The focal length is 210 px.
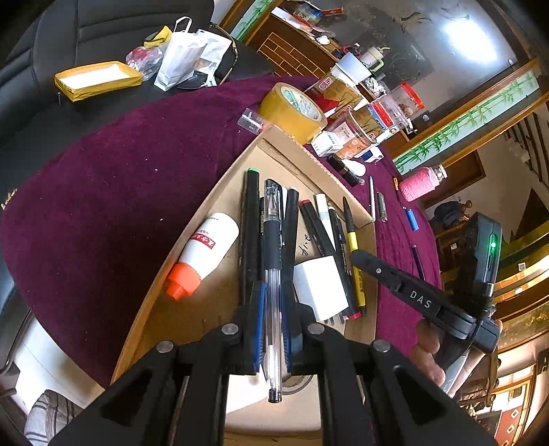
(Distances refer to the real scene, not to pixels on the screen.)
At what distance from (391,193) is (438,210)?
327.8 centimetres

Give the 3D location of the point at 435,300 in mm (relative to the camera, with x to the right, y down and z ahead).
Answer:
(122, 57, 117)

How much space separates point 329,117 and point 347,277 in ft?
1.059

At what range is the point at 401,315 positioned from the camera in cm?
32.6

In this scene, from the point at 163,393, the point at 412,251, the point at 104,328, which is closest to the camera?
the point at 163,393

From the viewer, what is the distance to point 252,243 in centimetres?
17.4

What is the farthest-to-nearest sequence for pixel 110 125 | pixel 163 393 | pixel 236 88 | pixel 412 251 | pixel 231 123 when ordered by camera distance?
1. pixel 412 251
2. pixel 236 88
3. pixel 231 123
4. pixel 110 125
5. pixel 163 393

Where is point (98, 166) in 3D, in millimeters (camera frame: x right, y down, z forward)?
(-149, -50, 130)

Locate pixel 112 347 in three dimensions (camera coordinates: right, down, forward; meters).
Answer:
(-0.108, 0.081, 0.091)

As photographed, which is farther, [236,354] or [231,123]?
[231,123]

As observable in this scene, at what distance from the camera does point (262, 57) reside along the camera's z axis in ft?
3.370

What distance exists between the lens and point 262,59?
3.300 ft

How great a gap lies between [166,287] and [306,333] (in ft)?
0.335

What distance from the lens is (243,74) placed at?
89.3cm

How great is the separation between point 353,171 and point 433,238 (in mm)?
709

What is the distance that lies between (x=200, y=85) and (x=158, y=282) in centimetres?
92.4

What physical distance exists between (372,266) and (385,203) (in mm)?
351

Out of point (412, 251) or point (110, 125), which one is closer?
point (110, 125)

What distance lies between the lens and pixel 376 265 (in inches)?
7.39

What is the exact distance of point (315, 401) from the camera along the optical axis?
0.496ft

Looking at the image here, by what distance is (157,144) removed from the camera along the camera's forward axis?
6.88 inches

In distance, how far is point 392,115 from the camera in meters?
0.435

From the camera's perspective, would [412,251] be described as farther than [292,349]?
Yes
